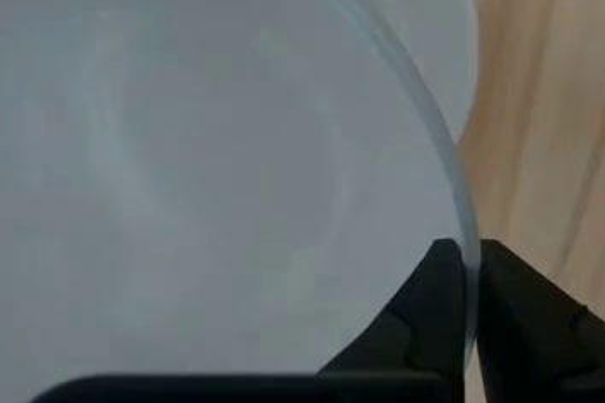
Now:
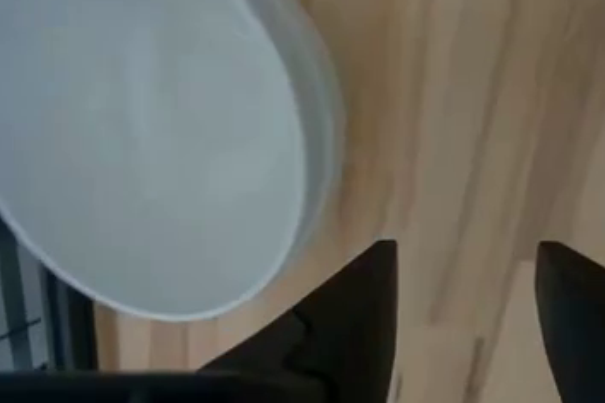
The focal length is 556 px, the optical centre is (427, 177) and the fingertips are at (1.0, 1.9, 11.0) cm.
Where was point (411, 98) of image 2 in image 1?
[511, 152]
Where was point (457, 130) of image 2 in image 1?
[556, 189]
